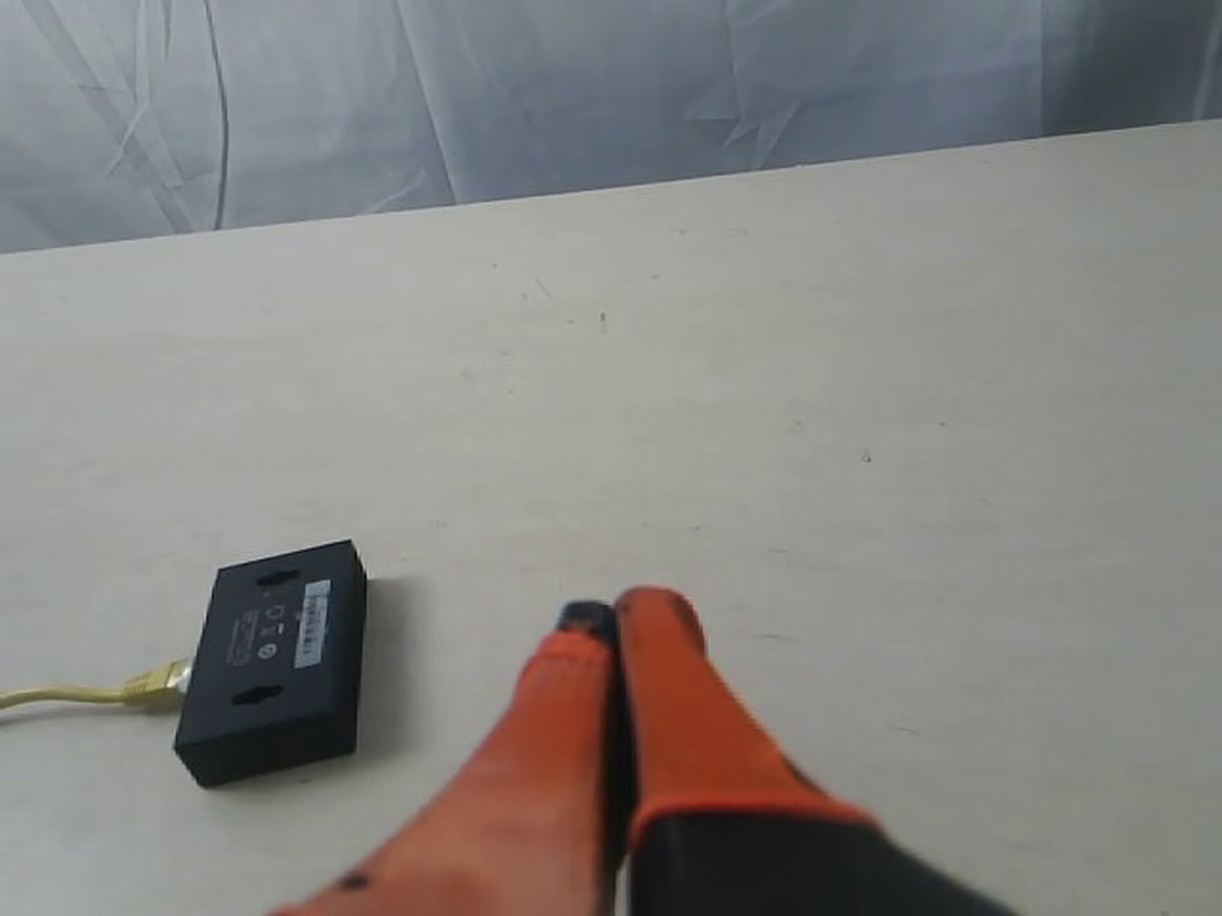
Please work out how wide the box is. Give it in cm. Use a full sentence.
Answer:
The box is approximately 5.8cm in width.
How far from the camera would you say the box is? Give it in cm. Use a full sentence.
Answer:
Looking through the camera, the box is about 33.1cm away.
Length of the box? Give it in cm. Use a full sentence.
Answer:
The real-world length of the box comes to approximately 8.5cm.
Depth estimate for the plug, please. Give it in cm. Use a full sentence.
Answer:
The plug appears at a camera distance of 34.7cm.
